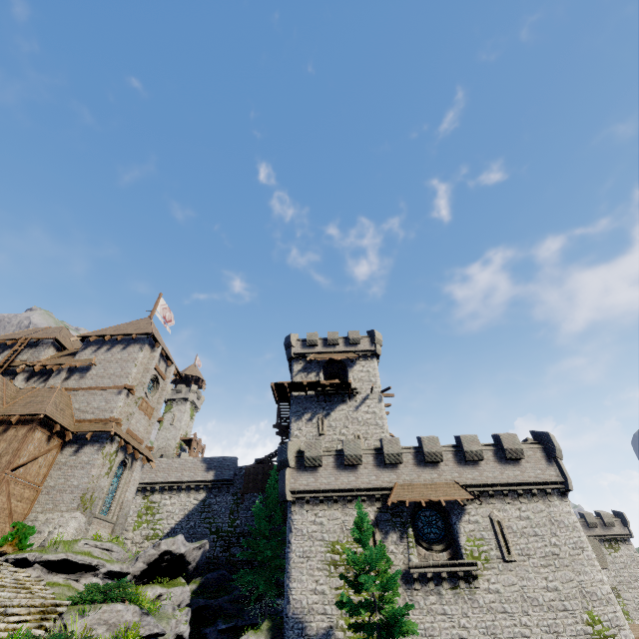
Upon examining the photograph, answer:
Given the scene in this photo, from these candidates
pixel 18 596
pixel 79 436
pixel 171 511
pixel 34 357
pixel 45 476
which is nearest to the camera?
pixel 18 596

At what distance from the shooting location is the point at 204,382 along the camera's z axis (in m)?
74.1

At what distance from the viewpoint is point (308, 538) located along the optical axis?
2141 cm

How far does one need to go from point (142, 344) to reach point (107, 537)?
1451cm

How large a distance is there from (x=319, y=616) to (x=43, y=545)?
1627 cm

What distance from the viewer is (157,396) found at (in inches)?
1177

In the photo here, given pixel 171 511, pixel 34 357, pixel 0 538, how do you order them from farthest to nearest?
pixel 171 511 → pixel 34 357 → pixel 0 538

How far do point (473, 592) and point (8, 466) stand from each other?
2879 centimetres

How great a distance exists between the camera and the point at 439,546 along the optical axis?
2123 cm

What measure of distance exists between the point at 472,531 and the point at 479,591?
3090 millimetres

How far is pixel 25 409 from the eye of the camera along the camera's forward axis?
2136cm

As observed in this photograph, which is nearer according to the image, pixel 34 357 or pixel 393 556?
pixel 393 556

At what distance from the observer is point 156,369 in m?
29.9

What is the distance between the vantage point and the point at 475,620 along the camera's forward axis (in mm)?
18484

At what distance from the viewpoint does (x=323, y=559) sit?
20.6 metres

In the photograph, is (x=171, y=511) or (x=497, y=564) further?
(x=171, y=511)

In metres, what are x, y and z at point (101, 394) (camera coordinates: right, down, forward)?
(-17.45, 6.03, 25.56)

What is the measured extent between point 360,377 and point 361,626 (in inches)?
842

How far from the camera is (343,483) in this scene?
76.1ft

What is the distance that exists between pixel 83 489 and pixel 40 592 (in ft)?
19.3

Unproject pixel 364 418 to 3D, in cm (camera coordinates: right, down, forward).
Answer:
(462, 1010, 3247)

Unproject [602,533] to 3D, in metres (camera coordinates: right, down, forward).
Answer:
(41.53, 31.42, 46.88)
